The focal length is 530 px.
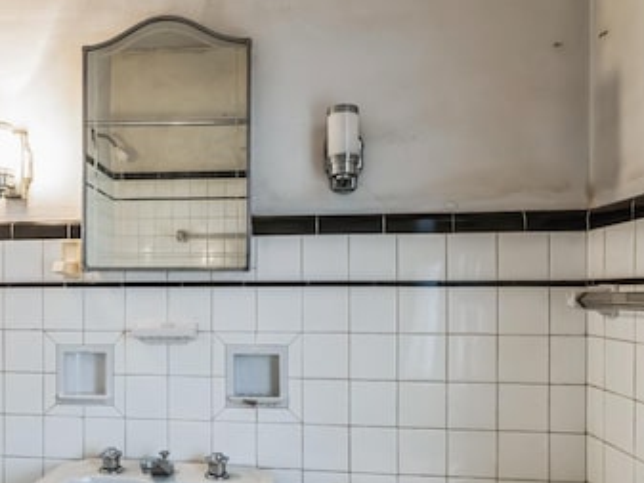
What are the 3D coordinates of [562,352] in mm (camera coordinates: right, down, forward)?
(564, 274, 1376)

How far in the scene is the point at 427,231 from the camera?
137cm

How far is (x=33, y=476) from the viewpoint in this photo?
1265 millimetres

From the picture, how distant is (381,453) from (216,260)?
63 cm

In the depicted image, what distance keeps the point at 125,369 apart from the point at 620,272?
119 centimetres

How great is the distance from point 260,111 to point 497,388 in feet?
2.99

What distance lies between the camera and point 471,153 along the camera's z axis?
1410mm

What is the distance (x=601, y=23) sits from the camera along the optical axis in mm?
1411

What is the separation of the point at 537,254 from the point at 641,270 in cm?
22

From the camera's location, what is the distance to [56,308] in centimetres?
132

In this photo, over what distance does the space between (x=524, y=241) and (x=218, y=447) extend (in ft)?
3.01

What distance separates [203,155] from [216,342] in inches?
19.3

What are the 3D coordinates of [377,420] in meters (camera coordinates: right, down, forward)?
(0.13, 0.45, 1.32)

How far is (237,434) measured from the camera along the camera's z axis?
131cm

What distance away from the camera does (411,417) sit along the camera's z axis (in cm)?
133

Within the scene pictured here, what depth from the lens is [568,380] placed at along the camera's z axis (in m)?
1.37

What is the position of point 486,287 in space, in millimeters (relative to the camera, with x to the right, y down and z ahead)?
(387, 118, 1374)

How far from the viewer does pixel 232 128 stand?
1362 millimetres
